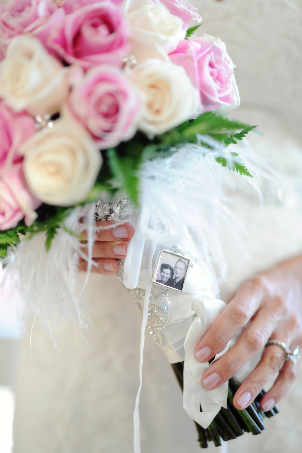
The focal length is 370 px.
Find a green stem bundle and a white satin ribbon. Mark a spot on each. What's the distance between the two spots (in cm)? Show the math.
Green stem bundle: at (230, 416), depth ≈ 31.6 cm
White satin ribbon: at (199, 368), depth ≈ 30.9 cm
Offset in the image plane ≈ 5.3 cm
Depth offset = 31.6 - 30.9 = 0.7 cm
Distance = √(offset in the image plane² + depth offset²) = √(5.3² + 0.7²) = 5.3 cm
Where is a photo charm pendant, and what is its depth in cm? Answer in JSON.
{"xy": [171, 271], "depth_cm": 29.6}
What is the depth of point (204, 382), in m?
0.302
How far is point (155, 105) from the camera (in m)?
0.201
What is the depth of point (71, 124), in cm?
19.1
